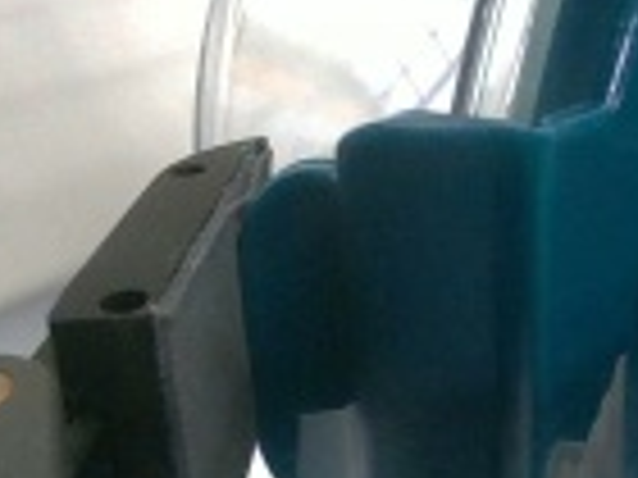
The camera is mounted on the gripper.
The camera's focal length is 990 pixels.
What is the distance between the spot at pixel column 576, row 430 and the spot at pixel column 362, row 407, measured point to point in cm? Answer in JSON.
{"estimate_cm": 2.1}

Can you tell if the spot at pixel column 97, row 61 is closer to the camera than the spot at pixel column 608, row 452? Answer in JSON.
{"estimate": false}

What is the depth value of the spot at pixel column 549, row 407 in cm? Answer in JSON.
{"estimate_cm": 8.7}

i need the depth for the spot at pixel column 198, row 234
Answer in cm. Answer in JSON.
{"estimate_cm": 9.0}

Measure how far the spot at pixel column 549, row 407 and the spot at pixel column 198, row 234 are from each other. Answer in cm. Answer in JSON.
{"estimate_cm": 3.5}

